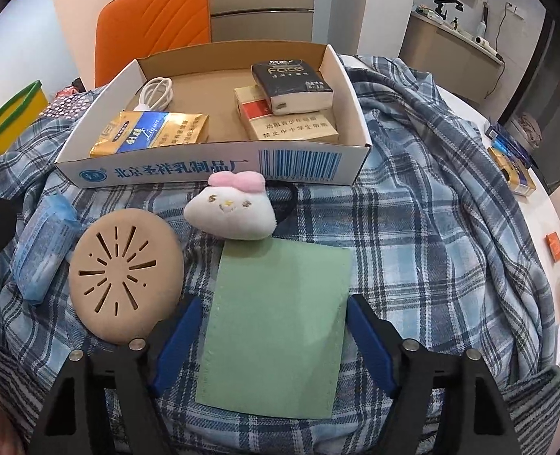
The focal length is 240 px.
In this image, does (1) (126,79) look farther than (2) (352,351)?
Yes

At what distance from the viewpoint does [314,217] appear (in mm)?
146

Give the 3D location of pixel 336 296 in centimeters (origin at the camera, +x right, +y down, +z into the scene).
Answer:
(3.0, 3.6, 11.6)

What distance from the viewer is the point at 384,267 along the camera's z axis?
13.2cm

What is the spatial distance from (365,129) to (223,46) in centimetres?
20.4

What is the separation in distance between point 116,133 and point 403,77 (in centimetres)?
35.3

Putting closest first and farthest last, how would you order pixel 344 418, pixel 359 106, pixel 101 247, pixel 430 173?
pixel 344 418
pixel 101 247
pixel 359 106
pixel 430 173

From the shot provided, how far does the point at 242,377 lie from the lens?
3.75 inches

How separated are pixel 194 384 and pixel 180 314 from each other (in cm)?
4.3

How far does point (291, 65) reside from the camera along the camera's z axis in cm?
16.0

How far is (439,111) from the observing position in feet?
0.611

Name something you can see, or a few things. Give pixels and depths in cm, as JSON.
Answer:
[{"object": "shallow cardboard box", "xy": [197, 167], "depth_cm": 14.1}, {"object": "plush", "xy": [232, 209], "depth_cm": 11.1}, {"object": "flat green cloth", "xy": [278, 320], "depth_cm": 10.9}]

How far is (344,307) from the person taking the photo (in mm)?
113

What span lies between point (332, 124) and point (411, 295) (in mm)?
147

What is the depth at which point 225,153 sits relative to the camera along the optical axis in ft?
0.427

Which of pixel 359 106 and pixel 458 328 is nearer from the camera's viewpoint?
pixel 458 328

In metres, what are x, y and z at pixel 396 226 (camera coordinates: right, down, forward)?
(0.077, -0.001, 0.141)

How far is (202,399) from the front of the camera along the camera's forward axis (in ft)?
0.284
